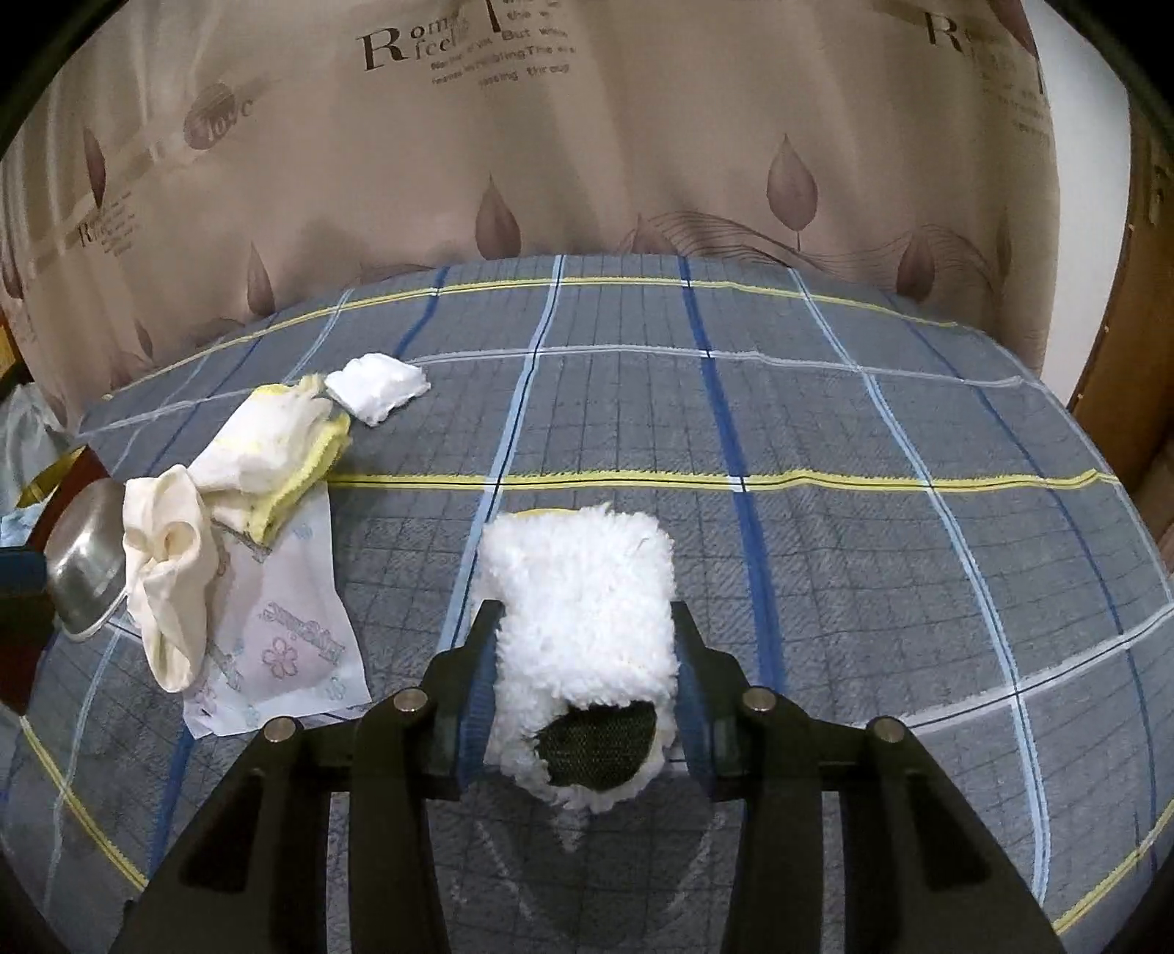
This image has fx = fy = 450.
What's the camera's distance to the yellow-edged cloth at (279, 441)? 0.152m or so.
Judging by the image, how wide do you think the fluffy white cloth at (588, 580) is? Around 0.039m, I'd say.
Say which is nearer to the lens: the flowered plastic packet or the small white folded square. The flowered plastic packet is closer.
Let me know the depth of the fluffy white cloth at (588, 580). About 0.105m from the camera.
